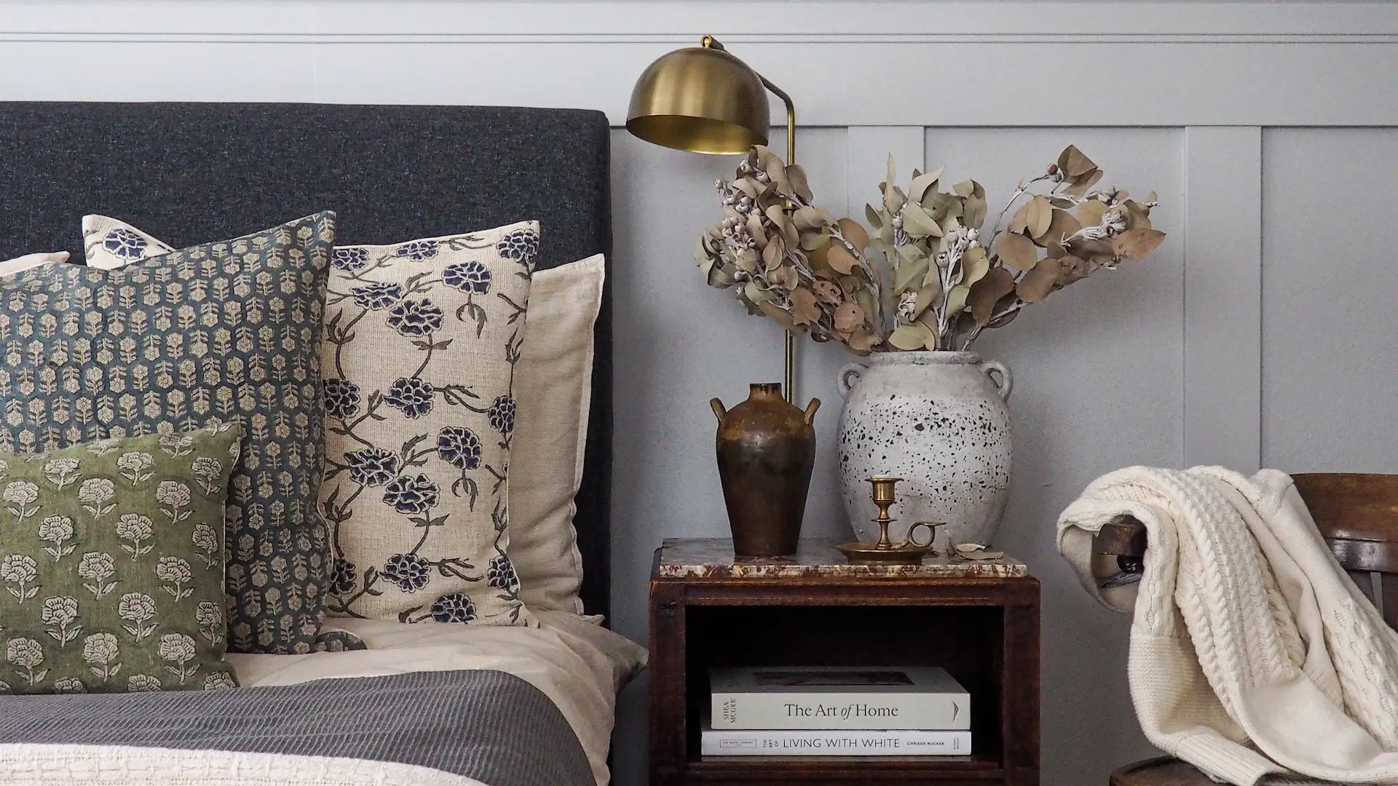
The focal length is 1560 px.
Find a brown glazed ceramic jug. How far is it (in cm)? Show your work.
Position in the image: (765, 469)
Edges: (765, 555), (768, 382)
Size in pixels = sqrt((768 - 765)**2 + (555 - 382)**2) = 173 px
True size ~ 18.1 cm
Depth = focal length * true size / size in pixels = 1560 * 18.1 / 173 = 163.2 cm
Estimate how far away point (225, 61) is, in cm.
191.4
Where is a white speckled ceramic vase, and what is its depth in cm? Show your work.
Position in the image: (927, 441)
Edges: (890, 353), (970, 541)
Size in pixels = sqrt((970 - 890)**2 + (541 - 353)**2) = 204 px
True size ~ 22.4 cm
Depth = focal length * true size / size in pixels = 1560 * 22.4 / 204 = 171.3 cm
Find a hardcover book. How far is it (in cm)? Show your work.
Position in the image: (834, 743)
Edges: (699, 743), (968, 743)
Size in pixels = 968 - 699 = 269 px
True size ~ 27.0 cm
Depth = focal length * true size / size in pixels = 1560 * 27.0 / 269 = 156.6 cm
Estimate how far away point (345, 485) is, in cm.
151.8
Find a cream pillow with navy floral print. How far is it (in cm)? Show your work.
Position in the image: (410, 417)
Edges: (372, 249), (460, 618)
Size in pixels = sqrt((460 - 372)**2 + (618 - 249)**2) = 379 px
True size ~ 37.6 cm
Depth = focal length * true size / size in pixels = 1560 * 37.6 / 379 = 154.8 cm
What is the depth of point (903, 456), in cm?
168.7
